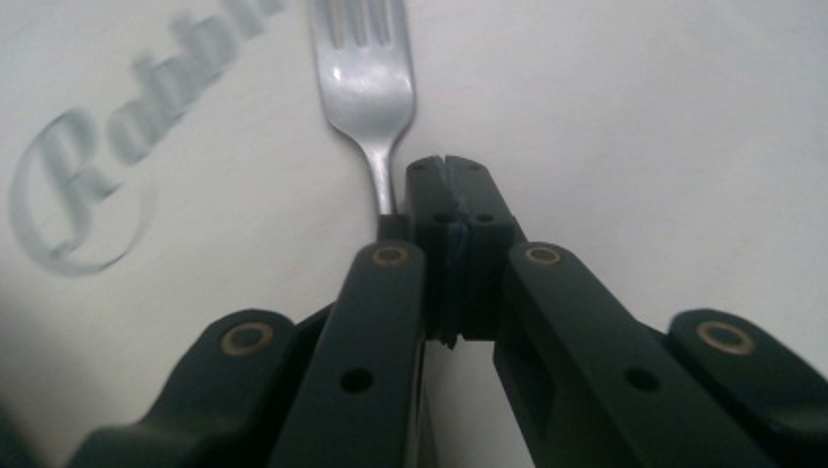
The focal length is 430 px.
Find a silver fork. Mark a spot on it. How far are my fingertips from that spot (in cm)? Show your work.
Where the fingertips would meet: at (432, 215), depth ≈ 10.8 cm
Silver fork: at (360, 34), depth ≈ 10.6 cm
Forward = object depth - fingertip depth = 10.6 - 10.8 = -0.2 cm
Right of the fingertips ≈ -1.8 cm
Down from the fingertips ≈ -4.5 cm
Distance = √(forward² + right² + down²) = √((-0.2)² + (-1.8)² + (-4.5)²) = 4.9 cm
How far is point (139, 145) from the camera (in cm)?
10.0
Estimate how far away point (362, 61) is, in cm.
10.5
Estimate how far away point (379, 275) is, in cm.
7.4
